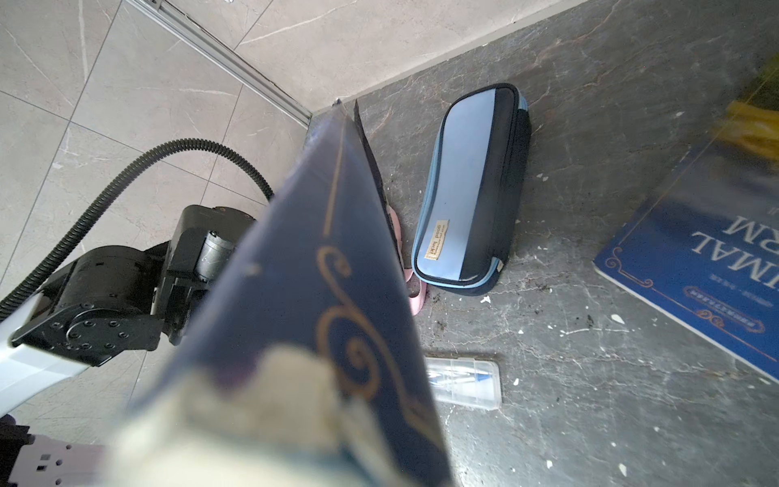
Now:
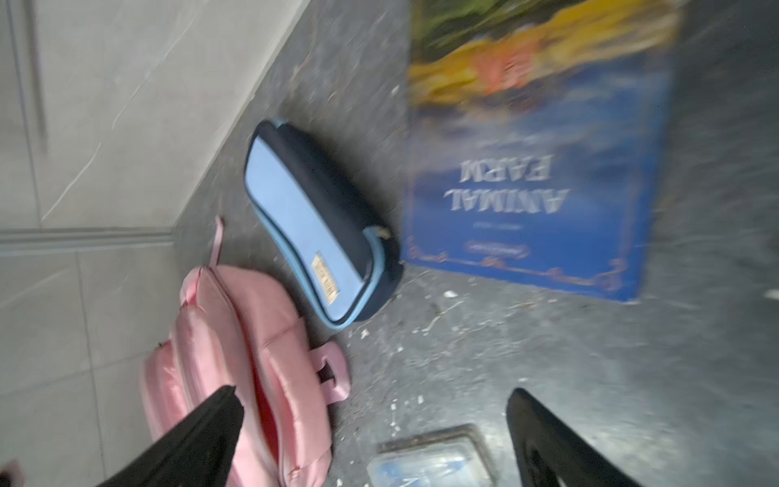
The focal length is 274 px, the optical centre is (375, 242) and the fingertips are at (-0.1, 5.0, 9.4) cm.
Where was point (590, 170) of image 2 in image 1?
out of view
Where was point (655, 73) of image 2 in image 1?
out of view
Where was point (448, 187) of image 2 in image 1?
[702, 229]
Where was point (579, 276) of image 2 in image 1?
out of view
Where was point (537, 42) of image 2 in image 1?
out of view
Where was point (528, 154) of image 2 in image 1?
out of view
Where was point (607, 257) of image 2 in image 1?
out of view
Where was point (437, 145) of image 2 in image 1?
[716, 187]
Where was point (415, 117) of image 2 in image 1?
[705, 150]
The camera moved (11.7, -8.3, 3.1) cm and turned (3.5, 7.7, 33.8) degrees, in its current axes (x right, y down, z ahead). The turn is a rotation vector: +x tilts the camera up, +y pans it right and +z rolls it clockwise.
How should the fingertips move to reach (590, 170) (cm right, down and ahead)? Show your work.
In image 1: out of view, so can't triangulate
Estimated depth ≈ 15.5 cm
Right of the camera ≈ 12.2 cm
Down from the camera ≈ -3.9 cm
Offset = (right, down, depth) - fingertips = (12.2, -3.9, 15.5) - (-0.1, 5.0, 9.4) = (12.3, -8.9, 6.1) cm
Between the fingers? no
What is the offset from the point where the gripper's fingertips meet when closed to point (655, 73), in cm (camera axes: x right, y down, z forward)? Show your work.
In image 1: out of view, so can't triangulate
Estimated depth ≈ 13.8 cm
Right of the camera ≈ 14.1 cm
Down from the camera ≈ -8.0 cm
Offset = (right, down, depth) - fingertips = (14.1, -8.0, 13.8) - (-0.1, 5.0, 9.4) = (14.2, -13.0, 4.4) cm
Between the fingers? no
